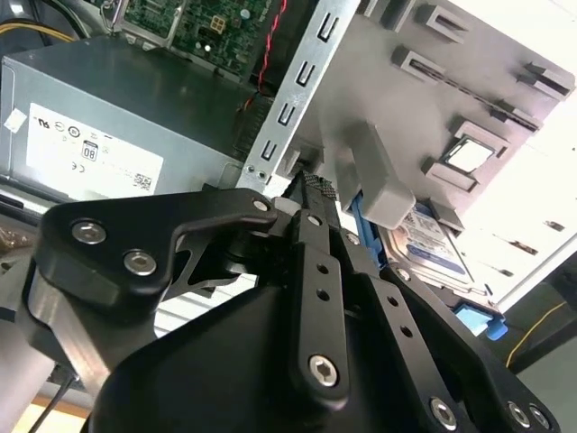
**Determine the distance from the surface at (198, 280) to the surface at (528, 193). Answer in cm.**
Looks like 41.2 cm.

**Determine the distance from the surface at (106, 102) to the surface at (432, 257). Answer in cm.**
Looks like 26.0 cm.

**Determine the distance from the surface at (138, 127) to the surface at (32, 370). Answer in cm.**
Looks like 33.9 cm.

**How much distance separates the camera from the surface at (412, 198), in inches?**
The camera is 9.4 in from the surface at (412, 198).

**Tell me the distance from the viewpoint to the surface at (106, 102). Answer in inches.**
The depth is 7.7 in.

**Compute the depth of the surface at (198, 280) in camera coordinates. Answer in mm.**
Depth: 105 mm.

